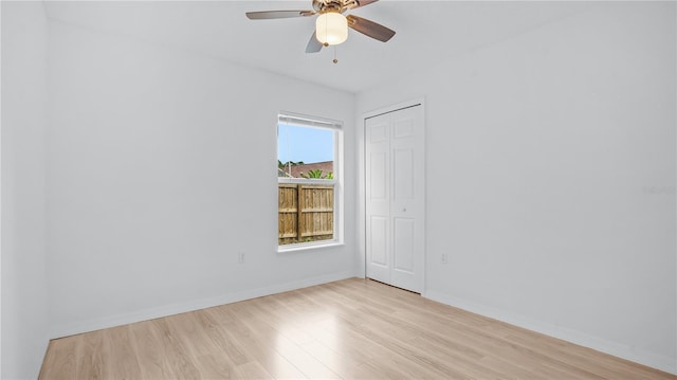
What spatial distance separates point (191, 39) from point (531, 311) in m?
3.81

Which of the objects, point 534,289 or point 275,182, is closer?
point 534,289

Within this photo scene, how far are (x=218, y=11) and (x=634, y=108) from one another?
310 centimetres

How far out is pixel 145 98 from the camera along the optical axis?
10.0ft

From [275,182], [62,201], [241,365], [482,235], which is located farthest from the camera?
[275,182]

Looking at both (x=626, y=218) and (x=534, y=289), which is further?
(x=534, y=289)

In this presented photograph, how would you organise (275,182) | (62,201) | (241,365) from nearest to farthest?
1. (241,365)
2. (62,201)
3. (275,182)

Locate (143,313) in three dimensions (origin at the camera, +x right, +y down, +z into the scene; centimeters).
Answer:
(-175, 111, 301)

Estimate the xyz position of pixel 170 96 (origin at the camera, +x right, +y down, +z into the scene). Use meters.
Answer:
(-1.59, -0.89, 3.19)

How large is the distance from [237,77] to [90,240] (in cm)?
206

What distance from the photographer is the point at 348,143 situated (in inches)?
180

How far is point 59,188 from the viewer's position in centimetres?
267

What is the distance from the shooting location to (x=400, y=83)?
4.03 m

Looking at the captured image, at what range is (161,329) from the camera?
2.82m

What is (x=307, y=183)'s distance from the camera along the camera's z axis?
429 centimetres

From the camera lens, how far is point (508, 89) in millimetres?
3033

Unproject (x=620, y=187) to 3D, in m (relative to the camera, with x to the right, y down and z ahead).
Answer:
(2.02, -0.02, 2.40)

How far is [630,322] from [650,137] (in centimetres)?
129

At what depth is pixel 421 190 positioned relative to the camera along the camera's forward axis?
12.3ft

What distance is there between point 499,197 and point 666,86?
1.34m

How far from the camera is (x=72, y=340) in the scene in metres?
2.62

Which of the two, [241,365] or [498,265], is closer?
[241,365]

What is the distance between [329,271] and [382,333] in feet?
5.48
